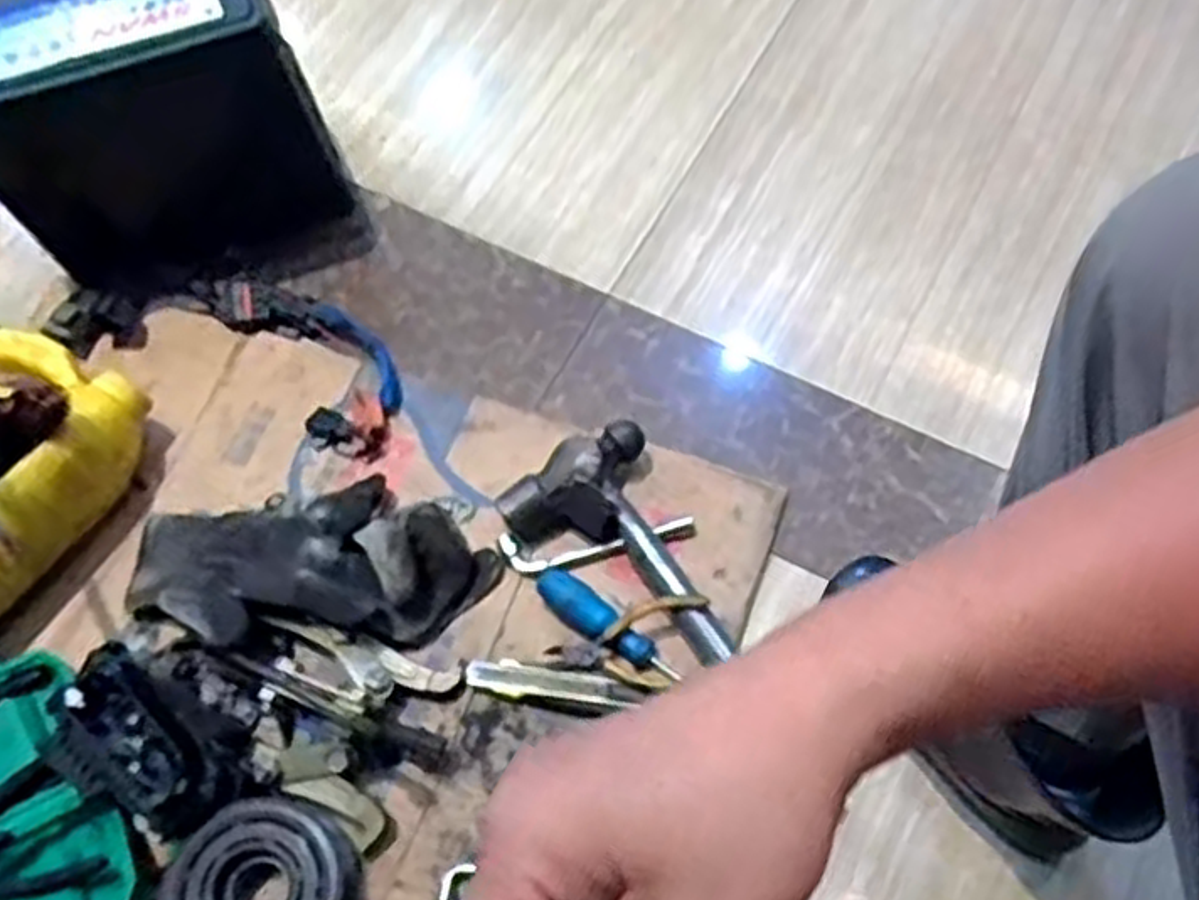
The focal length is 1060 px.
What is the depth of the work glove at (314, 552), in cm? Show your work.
Opposite edges: (133, 568), (502, 566)
Real size: about 26.6 cm
Size in the image = sqrt((502 - 133)^2 + (568 - 566)^2) = 369 px
Distance = focal length * real size / size in the image = 1060 * 26.6 / 369 = 76.4 cm
